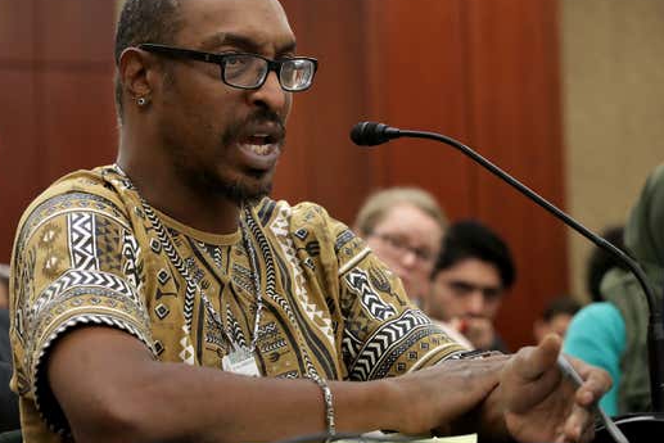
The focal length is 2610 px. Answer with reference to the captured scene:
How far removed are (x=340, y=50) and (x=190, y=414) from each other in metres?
11.5

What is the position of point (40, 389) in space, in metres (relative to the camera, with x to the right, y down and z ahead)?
(-0.38, 0.22, 3.42)

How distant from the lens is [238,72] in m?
3.98

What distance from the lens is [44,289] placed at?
351cm

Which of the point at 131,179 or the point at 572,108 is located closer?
the point at 131,179

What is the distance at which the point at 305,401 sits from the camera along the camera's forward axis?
327 centimetres

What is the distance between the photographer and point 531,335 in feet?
50.7

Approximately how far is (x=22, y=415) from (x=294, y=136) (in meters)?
11.4

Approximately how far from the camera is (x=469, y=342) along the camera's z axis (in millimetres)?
9672

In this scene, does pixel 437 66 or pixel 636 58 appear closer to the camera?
pixel 437 66

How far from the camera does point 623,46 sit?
1887 centimetres

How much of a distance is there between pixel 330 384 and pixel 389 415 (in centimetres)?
9

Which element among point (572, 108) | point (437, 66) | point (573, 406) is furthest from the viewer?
point (572, 108)

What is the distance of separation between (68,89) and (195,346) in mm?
17435

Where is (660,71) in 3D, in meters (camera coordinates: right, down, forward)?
(2.37, -1.08, 18.87)

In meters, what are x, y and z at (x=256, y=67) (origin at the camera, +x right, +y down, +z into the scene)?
(-0.12, -0.24, 4.01)

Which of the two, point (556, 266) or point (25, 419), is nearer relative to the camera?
point (25, 419)

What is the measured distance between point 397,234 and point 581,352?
217 cm

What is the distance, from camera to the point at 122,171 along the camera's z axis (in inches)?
166

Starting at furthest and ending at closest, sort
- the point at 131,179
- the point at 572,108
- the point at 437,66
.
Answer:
the point at 572,108 > the point at 437,66 > the point at 131,179

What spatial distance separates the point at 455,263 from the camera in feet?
32.8

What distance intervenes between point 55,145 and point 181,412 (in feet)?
59.2

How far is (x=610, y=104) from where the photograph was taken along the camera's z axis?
740 inches
